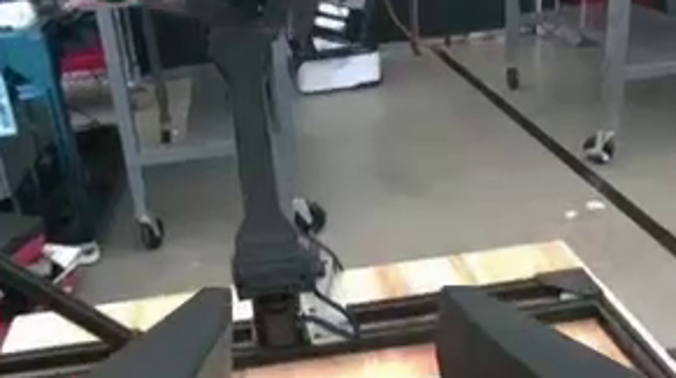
Q: Straight-line distance, the spot at pixel <667, 258> to the spot at pixel <612, 82>, in feet? Tell me briefly.
A: It's about 3.0 ft.
Q: Which would the camera see as farther away: the spot at pixel <600, 15> or the spot at pixel <612, 82>? Tell me briefly.
A: It would be the spot at pixel <600, 15>.
Q: What's the z-distance of the spot at pixel <138, 207> from the camera, in feet? Tell me briefly.
A: Somewhere near 9.1 ft.
Q: Would you say the spot at pixel <667, 258> or the spot at pixel <549, 68> is farther from the camera? Tell me briefly.
A: Farther: the spot at pixel <549, 68>
